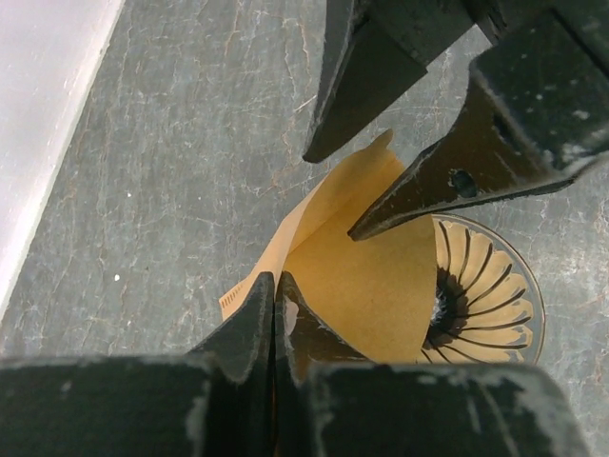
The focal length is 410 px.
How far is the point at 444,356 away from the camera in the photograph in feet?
0.873

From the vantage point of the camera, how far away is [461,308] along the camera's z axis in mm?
275

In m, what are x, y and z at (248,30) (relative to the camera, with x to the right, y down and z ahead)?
(-0.064, -0.226, 0.467)

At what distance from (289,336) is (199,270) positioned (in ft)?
1.198

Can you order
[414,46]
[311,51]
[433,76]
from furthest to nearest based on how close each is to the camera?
[311,51] > [433,76] > [414,46]

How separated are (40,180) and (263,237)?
12.76 inches

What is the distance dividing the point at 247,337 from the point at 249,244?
340mm

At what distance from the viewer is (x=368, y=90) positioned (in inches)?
5.79

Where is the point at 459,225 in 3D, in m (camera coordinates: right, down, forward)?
(0.096, -0.002, 0.262)

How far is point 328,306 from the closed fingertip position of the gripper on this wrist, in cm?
2.2

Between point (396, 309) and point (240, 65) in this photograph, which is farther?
point (240, 65)

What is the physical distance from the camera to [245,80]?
45.8cm

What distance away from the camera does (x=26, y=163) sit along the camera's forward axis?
501 millimetres

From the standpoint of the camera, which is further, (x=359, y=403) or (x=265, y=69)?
(x=265, y=69)

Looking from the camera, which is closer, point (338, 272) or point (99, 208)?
point (338, 272)

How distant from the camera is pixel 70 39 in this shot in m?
0.505

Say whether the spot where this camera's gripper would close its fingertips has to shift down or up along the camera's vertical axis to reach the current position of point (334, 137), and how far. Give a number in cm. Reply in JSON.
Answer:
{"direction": "up", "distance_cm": 5.6}

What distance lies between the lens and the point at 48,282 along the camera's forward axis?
1.610 ft

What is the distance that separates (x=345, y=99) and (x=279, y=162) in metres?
0.288

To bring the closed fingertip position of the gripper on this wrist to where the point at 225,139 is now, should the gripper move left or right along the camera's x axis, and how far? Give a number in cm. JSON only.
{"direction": "left", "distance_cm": 7.8}

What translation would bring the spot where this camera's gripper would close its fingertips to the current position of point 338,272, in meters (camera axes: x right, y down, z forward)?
(0.024, -0.002, 0.012)

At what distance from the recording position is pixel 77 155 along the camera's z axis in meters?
0.510

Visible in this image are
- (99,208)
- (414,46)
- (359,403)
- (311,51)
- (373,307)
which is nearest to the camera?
(359,403)

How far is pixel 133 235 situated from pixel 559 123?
458mm

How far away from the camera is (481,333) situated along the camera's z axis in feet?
0.869

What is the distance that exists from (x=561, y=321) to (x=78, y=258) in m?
0.503

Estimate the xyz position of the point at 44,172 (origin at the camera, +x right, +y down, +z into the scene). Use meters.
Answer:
(-0.340, -0.073, 0.515)
